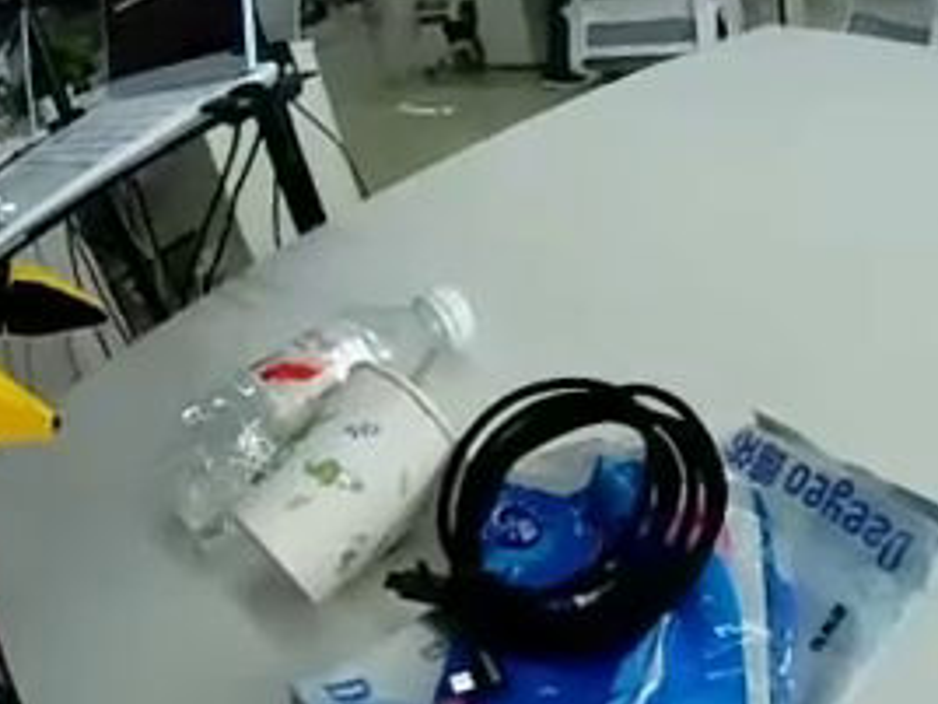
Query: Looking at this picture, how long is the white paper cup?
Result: Roughly 0.082 metres at its longest.
